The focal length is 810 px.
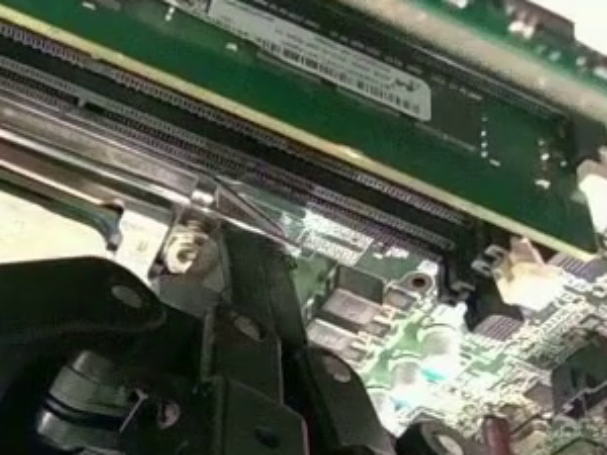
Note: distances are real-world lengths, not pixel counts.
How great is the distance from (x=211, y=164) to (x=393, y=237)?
0.04 metres

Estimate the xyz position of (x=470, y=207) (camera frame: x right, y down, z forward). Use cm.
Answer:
(2.1, -0.2, 10.8)

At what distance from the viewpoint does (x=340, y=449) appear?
0.11m

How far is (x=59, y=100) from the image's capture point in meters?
0.14

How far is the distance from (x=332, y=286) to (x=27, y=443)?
0.08 m

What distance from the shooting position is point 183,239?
0.16 meters

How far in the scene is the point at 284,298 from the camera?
0.469 ft

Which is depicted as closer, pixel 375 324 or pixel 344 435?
pixel 344 435

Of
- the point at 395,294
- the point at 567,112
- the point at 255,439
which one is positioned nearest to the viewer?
the point at 255,439

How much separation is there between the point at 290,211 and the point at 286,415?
0.200 feet

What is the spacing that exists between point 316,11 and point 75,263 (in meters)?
0.05

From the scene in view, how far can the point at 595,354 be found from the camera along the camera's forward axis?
6.72 inches

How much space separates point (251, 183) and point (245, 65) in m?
0.04

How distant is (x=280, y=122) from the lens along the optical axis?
102mm

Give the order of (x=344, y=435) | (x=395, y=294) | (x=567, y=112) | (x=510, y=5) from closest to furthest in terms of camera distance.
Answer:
(x=510, y=5) → (x=344, y=435) → (x=567, y=112) → (x=395, y=294)

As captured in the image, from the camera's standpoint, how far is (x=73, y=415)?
0.348 ft

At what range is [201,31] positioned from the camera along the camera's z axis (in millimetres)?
107

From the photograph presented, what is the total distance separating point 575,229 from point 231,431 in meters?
0.06

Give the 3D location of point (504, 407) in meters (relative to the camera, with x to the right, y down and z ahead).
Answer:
(0.046, 0.042, 0.191)

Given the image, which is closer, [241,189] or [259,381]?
[259,381]

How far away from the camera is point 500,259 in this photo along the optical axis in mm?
140

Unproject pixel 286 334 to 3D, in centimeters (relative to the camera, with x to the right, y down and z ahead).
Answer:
(-0.3, 1.8, 13.3)

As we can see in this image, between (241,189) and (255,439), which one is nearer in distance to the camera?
(255,439)
